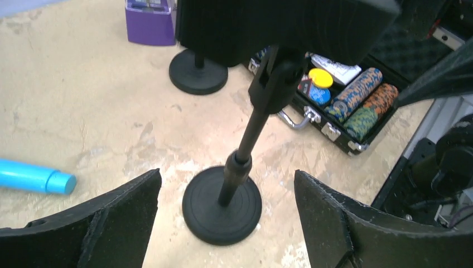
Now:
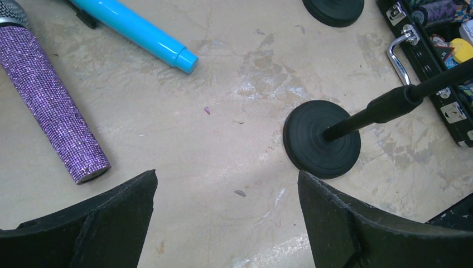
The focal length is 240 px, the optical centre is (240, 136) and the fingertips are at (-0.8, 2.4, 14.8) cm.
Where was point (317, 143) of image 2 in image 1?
[215, 213]
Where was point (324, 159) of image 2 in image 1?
[227, 225]
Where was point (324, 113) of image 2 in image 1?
[215, 179]
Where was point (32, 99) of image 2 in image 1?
out of view
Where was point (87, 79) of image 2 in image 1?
out of view
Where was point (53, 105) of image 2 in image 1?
out of view
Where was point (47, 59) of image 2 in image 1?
out of view
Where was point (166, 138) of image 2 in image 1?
out of view
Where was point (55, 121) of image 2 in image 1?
out of view
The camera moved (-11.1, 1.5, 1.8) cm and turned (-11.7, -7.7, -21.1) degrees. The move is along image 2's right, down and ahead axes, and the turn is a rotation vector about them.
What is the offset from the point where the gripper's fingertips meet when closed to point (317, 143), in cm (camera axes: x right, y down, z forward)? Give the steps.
Same point in image 1: (215, 213)
Lens distortion: small
With the camera's turn undone = (215, 213) rotated by (11.7, 7.7, 21.1) degrees = (231, 154)
Parallax in x = 231 - 317 = -86 px
Pixels from centre = 231 - 240 = -9 px
Depth = (focal length × move right - pixels from centre × move ahead) / parallax = (240 × (-11.1) - (-9) × 1.8) / (-86) = (-2664 - (-16.2)) / (-86) = -2647.8 / (-86) = 30.8 cm
Right of the camera = (x - centre x) × depth / focal length = (317 - 240) × 30.8 / 240 = 9.9 cm
Down from the camera = (y - centre y) × depth / focal length = (143 - 136) × 30.8 / 240 = 0.9 cm
From the fingertips = (right, down, depth) - fingertips = (9.9, 0.9, 30.8) - (-0.8, 2.4, 14.8) = (10.7, -1.5, 16.0) cm
Between the fingers? no
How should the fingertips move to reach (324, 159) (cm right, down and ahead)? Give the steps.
Same point in image 1: (227, 225)
Lens distortion: small
With the camera's turn undone = (227, 225) rotated by (11.7, 7.7, 21.1) degrees = (238, 169)
Parallax in x = 238 - 324 = -86 px
Pixels from centre = 238 - 240 = -2 px
Depth = (focal length × move right - pixels from centre × move ahead) / parallax = (240 × (-11.1) - (-2) × 1.8) / (-86) = (-2664 - (-3.6)) / (-86) = -2660.4 / (-86) = 30.9 cm
Right of the camera ≈ 10.9 cm
Down from the camera ≈ 3.1 cm
From the fingertips = (right, down, depth) - fingertips = (10.9, 3.1, 30.9) - (-0.8, 2.4, 14.8) = (11.7, 0.7, 16.1) cm
Between the fingers? no
